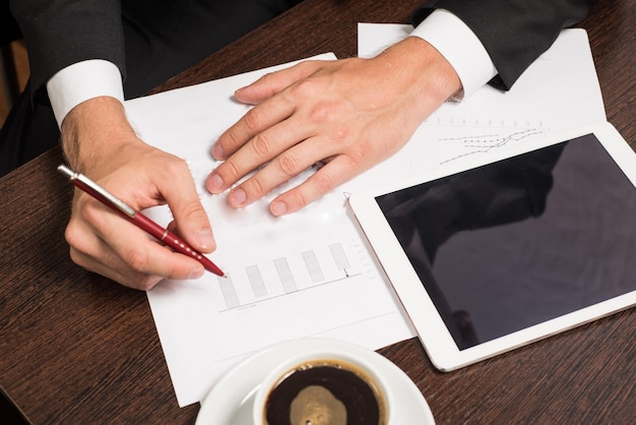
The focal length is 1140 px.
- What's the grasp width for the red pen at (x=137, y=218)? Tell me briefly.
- The red pen at (x=137, y=218) measures 9 mm across.
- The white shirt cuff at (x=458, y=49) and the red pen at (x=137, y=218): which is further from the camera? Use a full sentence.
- In terms of distance to the camera, between the white shirt cuff at (x=458, y=49) and the red pen at (x=137, y=218) the larger belongs to the white shirt cuff.
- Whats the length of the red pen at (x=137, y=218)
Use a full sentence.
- Tip to tip, the red pen at (x=137, y=218) measures about 130 mm.
